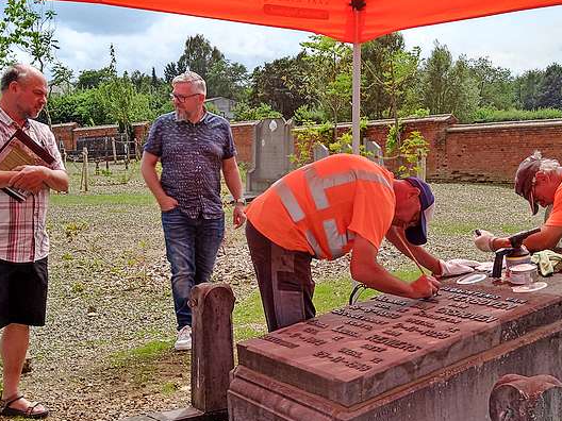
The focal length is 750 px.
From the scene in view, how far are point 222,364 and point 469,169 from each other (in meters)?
18.9

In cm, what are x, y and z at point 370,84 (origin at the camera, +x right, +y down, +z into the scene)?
(341, -474, 2818)

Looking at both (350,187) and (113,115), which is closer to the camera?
(350,187)

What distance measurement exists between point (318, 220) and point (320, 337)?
558 mm

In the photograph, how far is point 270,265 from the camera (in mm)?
3790

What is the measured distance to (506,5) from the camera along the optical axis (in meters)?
4.93

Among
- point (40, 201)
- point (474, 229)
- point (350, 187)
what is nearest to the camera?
point (350, 187)

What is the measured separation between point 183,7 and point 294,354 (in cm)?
286

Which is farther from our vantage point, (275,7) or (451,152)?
(451,152)

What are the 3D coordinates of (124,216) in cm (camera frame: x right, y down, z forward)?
(-327, 13, 1600)

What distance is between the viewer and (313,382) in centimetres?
296

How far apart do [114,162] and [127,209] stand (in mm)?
17960

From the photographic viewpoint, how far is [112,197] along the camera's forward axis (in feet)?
66.6

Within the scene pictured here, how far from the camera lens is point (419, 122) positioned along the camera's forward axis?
76.3 feet

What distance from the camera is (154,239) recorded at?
41.7ft

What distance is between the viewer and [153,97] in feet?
177

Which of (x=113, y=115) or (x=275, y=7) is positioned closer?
(x=275, y=7)

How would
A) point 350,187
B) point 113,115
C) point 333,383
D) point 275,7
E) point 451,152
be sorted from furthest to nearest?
point 113,115, point 451,152, point 275,7, point 350,187, point 333,383

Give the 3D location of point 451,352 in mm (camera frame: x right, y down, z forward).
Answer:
(690, 574, 2971)

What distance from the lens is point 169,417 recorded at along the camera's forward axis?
423 centimetres

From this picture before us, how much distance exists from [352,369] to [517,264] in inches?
54.8

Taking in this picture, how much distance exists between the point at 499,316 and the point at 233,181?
2.92 m

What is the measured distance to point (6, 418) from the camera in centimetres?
450
